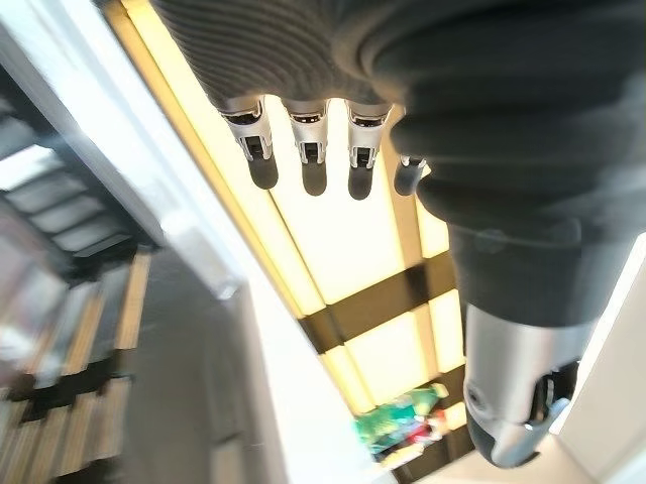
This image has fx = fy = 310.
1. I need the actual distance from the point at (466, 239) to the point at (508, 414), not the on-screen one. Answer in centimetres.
That's roughly 4.6 cm.
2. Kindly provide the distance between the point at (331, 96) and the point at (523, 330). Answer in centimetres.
~7.2 cm
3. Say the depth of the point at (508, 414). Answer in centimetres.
It's about 7.6 cm away.
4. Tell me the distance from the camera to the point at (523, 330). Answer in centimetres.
6.4 cm or so.
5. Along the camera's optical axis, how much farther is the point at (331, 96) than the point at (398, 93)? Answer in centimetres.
Looks like 2.4 cm.
